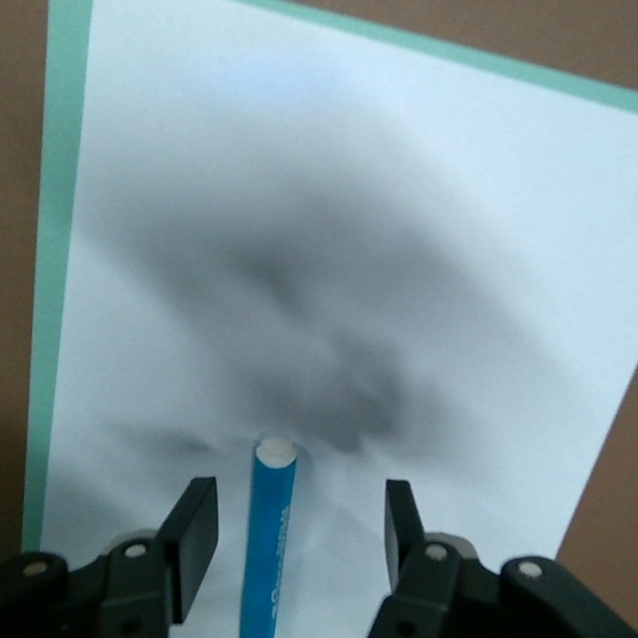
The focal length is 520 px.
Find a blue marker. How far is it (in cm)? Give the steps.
Location: (271, 533)
Opposite edges: (248, 536), (286, 540)
Size in pixels = sqrt((286 - 248)^2 + (540 - 536)^2) = 38 px
Physical size ≈ 1.5 cm
Distance = focal length * physical size / size in pixels = 520 * 1.5 / 38 = 20.5 cm
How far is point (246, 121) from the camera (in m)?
0.168
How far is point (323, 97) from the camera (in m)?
0.166
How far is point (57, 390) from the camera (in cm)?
19.5
